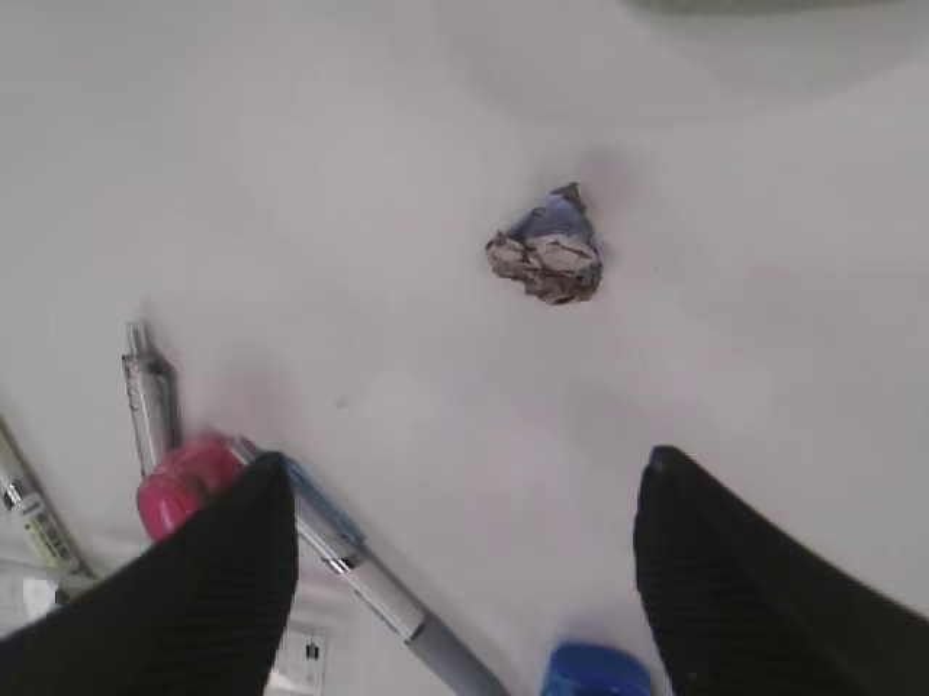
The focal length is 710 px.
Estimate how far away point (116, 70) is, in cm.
25.1
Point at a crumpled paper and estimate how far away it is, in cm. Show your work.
Location: (547, 251)
Opposite edges: (495, 272), (596, 235)
Apparent size = √((596 - 495)² + (272 - 235)²) = 108 px
Physical size ≈ 3.4 cm
Distance = focal length · physical size / apparent size = 710 · 3.4 / 108 = 22.4 cm
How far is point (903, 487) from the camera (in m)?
0.23
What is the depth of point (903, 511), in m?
0.23
